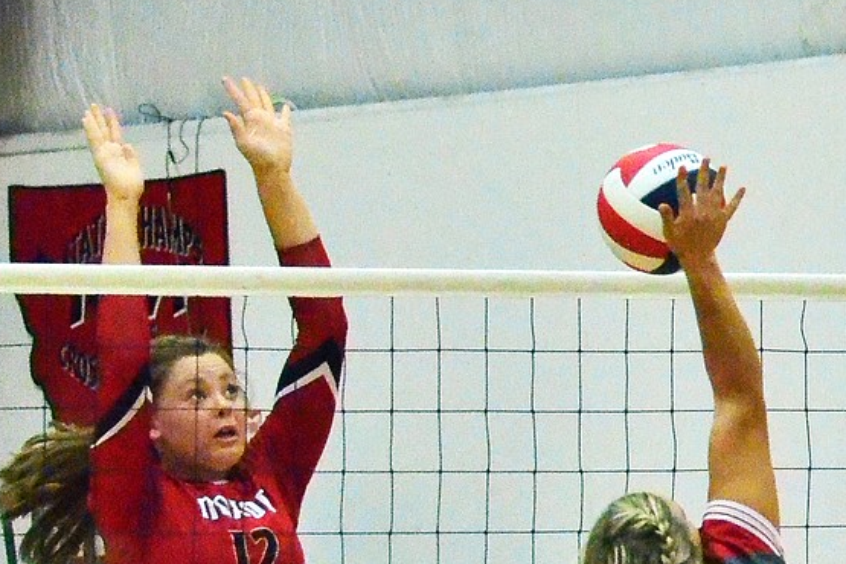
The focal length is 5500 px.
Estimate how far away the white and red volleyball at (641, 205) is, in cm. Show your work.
Edge pixels: (654, 144), (654, 274)
Real span: about 21.0 cm
Span in the image = 274 - 144 = 130 px
Distance = focal length * real span / span in the image = 5500 * 21.0 / 130 = 888.5 cm
